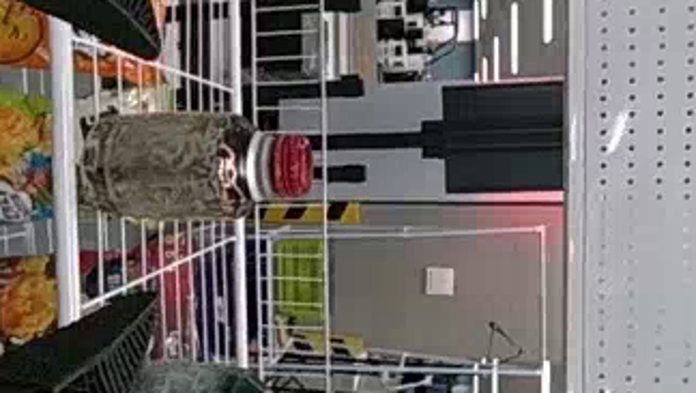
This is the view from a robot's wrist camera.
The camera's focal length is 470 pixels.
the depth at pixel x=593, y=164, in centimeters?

Looks like 44.7 centimeters.

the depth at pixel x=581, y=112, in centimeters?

Looks like 44.4 centimeters.

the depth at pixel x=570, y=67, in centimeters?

Looks like 44.2 centimeters.

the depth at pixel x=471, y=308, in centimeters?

Looks like 209.3 centimeters.

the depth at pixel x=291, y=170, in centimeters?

Looks like 26.4 centimeters.

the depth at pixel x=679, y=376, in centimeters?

Looks like 45.1 centimeters.

